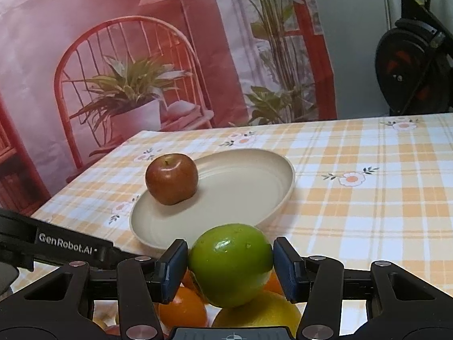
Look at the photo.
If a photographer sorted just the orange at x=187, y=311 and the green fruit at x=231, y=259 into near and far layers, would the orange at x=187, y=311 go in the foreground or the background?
the background
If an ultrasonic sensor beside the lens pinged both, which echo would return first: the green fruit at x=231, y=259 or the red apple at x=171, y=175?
the green fruit
